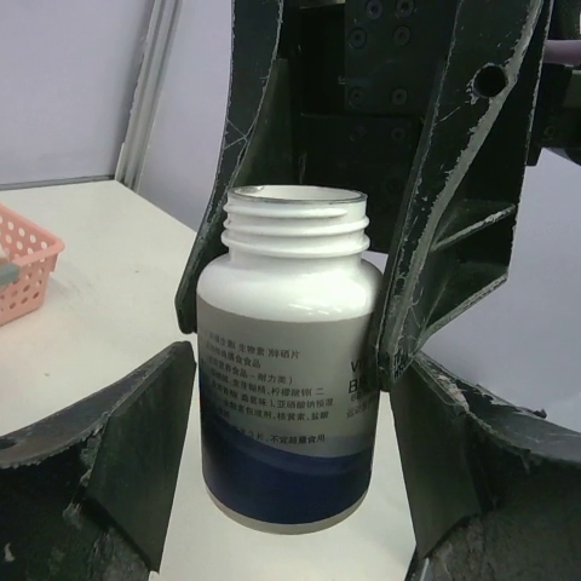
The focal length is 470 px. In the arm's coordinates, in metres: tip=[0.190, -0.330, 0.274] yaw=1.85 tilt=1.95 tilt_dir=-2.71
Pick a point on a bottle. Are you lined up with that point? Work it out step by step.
Bottle: pixel (287, 301)
Going straight down, the gripper lands at: (289, 350)
Offset right in the picture ≈ -0.013 m
Offset up in the picture ≈ -0.034 m (as if seen from straight overhead; perspective puts the point's pixel above the landing spot)
Picture right, in the arm's axes = (cos(yaw), sin(yaw)) = (cos(1.85), sin(1.85)) = (-0.276, 0.961)
Picture up, in the arm's axes = (-sin(yaw), cos(yaw)) = (-0.961, -0.276)
Move = offset right × picture right + offset up × picture up = -0.013 × (-0.276, 0.961) + (-0.034) × (-0.961, -0.276) = (0.036, -0.003) m
New position = tip + move = (0.190, -0.330) + (0.036, -0.003) = (0.226, -0.333) m
Length of the move = √(0.036² + (-0.003)²) = 0.036 m
Lined up (within 0.02 m)? 0.036 ≥ 0.02, so no
